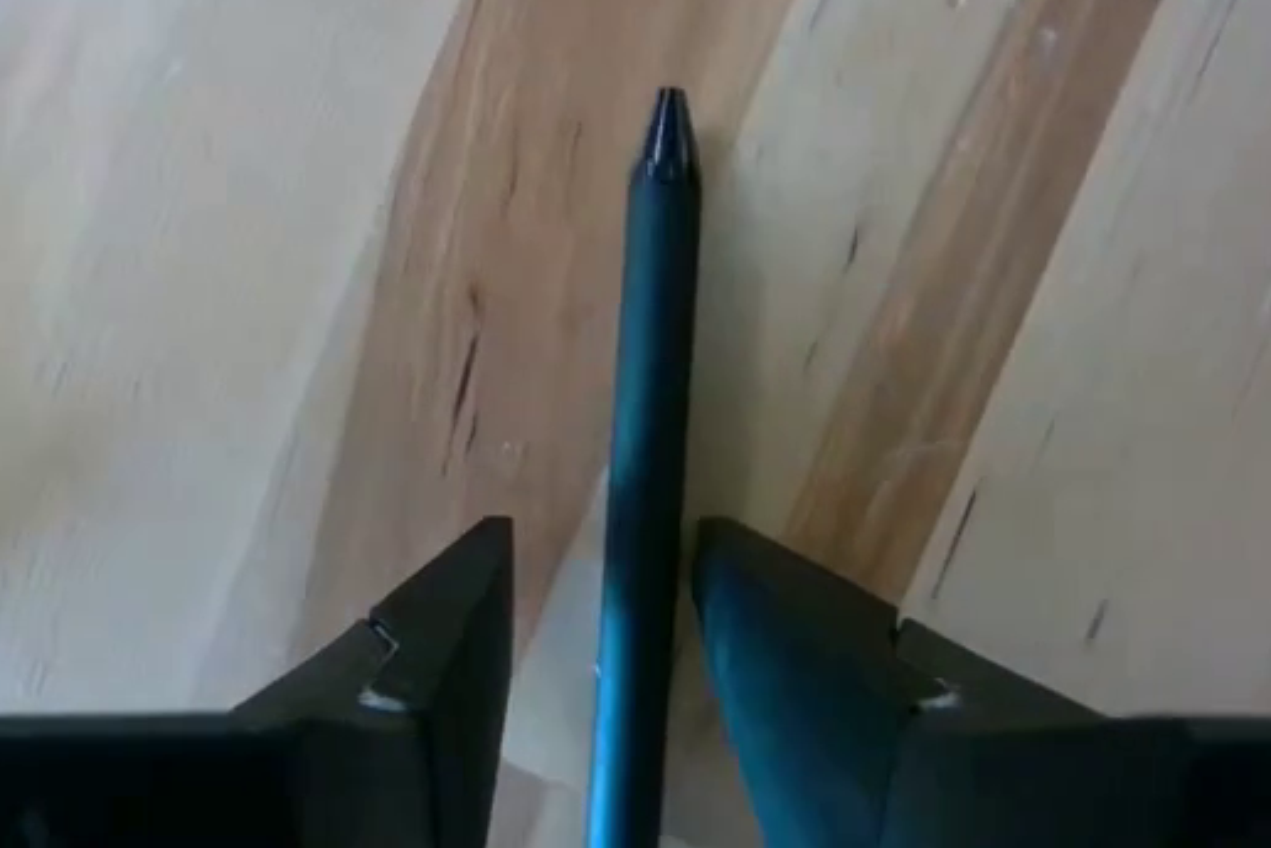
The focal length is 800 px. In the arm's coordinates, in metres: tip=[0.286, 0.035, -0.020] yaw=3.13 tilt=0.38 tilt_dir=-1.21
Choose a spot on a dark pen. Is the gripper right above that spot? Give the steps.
Dark pen: at (646, 338)
Where the gripper would land: (620, 558)
Error right in the picture ~ 0.004 m
Error up in the picture ~ 0.029 m
Picture right, in the arm's axes = (cos(yaw), sin(yaw)) = (cos(3.13), sin(3.13)) = (-1.000, 0.012)
Picture up, in the arm's axes = (-sin(yaw), cos(yaw)) = (-0.012, -1.000)
Move = error right * picture right + error up * picture up = 0.004 * (-1.000, 0.012) + 0.029 * (-0.012, -1.000) = (-0.004, -0.029) m
Goal = tip + move = (0.286, 0.035) + (-0.004, -0.029) = (0.282, 0.006) m
Length of the move = sqrt((-0.004)**2 + (-0.029)**2) = 0.029 m
Lined up (within 0.02 m)? 0.029 >= 0.02, so no
